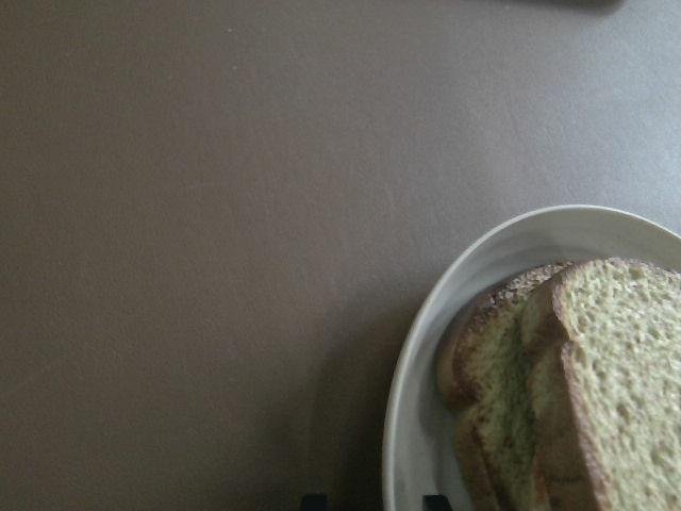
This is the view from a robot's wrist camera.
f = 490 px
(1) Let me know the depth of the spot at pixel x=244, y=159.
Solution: Roughly 7.3 inches.
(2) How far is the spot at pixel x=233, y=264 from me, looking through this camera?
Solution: Roughly 6.8 inches.
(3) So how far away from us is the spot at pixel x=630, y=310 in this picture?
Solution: Roughly 6.5 inches.
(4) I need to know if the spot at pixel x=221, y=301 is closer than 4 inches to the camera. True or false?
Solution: False.
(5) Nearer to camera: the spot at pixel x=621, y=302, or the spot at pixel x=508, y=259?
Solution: The spot at pixel x=621, y=302.
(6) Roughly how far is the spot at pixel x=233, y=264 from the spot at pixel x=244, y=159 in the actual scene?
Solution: Roughly 1.6 inches.
